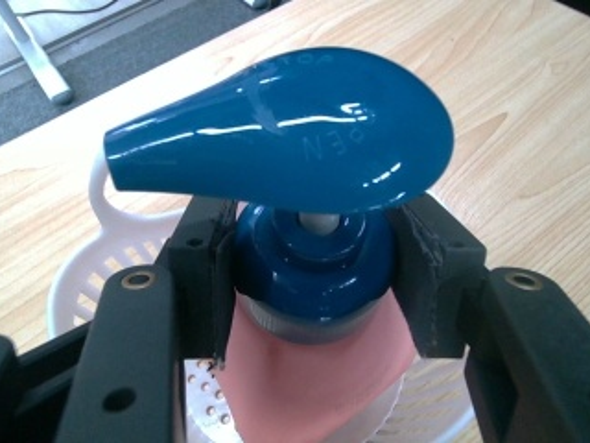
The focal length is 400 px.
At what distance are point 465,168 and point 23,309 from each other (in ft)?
0.936

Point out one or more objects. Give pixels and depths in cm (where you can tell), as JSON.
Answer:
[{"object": "white basket", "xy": [93, 277], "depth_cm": 14.9}, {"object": "pump bottle", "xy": [299, 268]}]

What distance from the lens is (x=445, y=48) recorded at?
0.332m

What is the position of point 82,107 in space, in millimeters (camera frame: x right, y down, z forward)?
(-166, -89, 307)

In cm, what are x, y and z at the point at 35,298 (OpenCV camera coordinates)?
(-15.0, 4.4, 22.7)

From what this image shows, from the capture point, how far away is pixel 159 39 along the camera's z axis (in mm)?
1390

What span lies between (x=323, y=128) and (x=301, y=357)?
5.2cm

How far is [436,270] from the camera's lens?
8.0 centimetres

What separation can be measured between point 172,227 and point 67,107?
1316 mm

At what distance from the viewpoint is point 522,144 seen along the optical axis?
0.278m

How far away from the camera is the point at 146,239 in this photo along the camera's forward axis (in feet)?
0.485

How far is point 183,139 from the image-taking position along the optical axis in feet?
0.201

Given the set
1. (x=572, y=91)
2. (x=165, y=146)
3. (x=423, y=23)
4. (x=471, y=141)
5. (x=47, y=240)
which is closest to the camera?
(x=165, y=146)

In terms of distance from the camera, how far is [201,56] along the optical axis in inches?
13.20

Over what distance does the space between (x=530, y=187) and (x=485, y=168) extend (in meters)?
0.029

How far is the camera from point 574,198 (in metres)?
0.254

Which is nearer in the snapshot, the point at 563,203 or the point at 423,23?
the point at 563,203

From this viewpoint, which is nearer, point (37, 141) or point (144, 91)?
point (37, 141)
